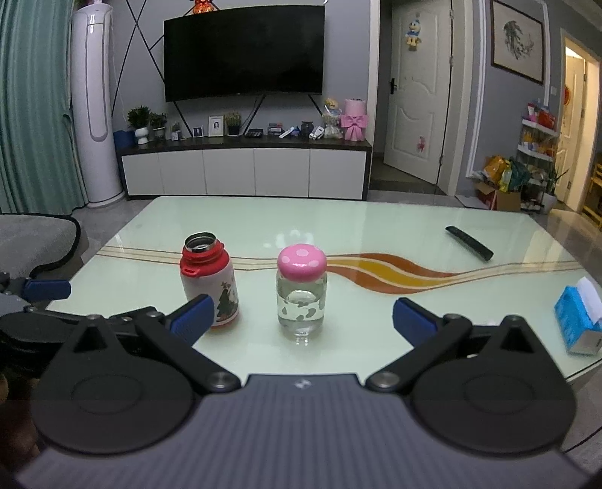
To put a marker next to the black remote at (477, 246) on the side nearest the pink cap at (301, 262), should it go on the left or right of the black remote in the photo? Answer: left
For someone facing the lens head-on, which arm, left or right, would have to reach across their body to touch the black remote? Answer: right
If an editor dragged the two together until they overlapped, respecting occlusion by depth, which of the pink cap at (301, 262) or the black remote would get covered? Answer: the black remote
